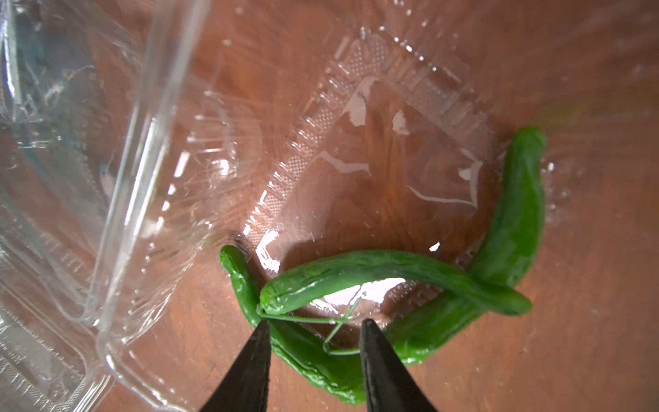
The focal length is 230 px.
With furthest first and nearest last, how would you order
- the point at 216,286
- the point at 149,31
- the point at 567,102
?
1. the point at 216,286
2. the point at 149,31
3. the point at 567,102

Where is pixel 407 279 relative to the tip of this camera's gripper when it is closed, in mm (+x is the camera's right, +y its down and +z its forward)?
(36, -21, 4)

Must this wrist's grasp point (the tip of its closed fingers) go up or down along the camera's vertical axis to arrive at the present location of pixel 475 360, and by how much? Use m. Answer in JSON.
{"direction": "down", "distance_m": 0.022}

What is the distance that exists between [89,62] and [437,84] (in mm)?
164

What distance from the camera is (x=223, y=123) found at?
108 millimetres

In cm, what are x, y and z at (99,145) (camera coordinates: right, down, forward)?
(-12.6, -3.1, 13.1)

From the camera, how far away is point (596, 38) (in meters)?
0.070

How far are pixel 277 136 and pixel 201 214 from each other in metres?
0.062

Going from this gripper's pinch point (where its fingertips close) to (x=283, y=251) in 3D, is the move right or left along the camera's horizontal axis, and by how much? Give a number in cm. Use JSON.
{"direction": "left", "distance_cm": 2.1}

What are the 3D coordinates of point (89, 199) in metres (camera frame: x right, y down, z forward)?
(-0.149, -0.003, 0.147)

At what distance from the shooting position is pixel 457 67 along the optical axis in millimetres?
81

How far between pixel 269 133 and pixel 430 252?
3.46 inches

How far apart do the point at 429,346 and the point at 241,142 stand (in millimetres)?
118

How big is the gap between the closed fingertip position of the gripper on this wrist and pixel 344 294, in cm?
2.8

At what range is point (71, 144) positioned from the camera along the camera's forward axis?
13.6 cm

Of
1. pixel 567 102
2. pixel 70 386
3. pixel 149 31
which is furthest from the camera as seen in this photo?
pixel 70 386

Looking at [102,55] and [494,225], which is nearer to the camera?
[494,225]

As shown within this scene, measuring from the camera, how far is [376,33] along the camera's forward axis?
0.273ft

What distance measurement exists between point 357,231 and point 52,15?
0.584 feet

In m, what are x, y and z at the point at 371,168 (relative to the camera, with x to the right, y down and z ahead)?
(0.021, -0.014, 0.098)

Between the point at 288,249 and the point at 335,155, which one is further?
the point at 288,249

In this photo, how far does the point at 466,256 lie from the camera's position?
0.329 feet

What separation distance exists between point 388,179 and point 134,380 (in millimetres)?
272

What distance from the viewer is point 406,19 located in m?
0.080

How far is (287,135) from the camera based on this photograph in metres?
0.103

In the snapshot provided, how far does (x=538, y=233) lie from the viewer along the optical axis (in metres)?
0.083
